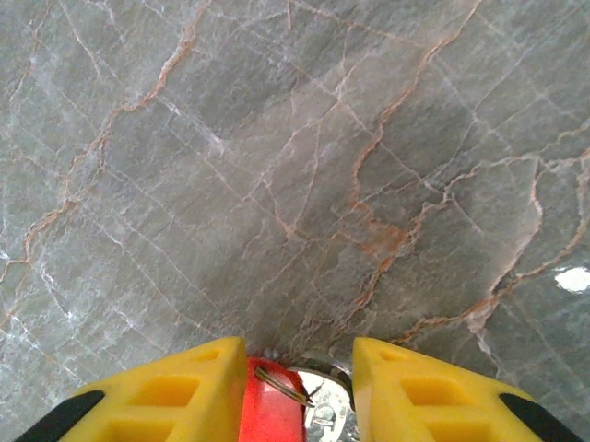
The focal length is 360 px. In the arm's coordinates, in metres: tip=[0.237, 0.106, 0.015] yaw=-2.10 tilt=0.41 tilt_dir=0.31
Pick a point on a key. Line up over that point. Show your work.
Key: at (272, 405)
Where the gripper would land: (303, 347)
Offset right in the picture ~ -0.008 m
Offset up in the picture ~ -0.016 m
Picture right, in the arm's axes = (cos(yaw), sin(yaw)) = (cos(-2.10), sin(-2.10)) = (-0.505, -0.863)
Picture up, in the arm's axes = (-sin(yaw), cos(yaw)) = (0.863, -0.505)
Move = offset right * picture right + offset up * picture up = -0.008 * (-0.505, -0.863) + (-0.016) * (0.863, -0.505) = (-0.010, 0.015) m
New position = tip + move = (0.237, 0.106) + (-0.010, 0.015) = (0.227, 0.121) m
Length of the move = sqrt((-0.010)**2 + 0.015**2) = 0.018 m
Lined up before moving (within 0.02 m)? 0.018 < 0.02, so yes
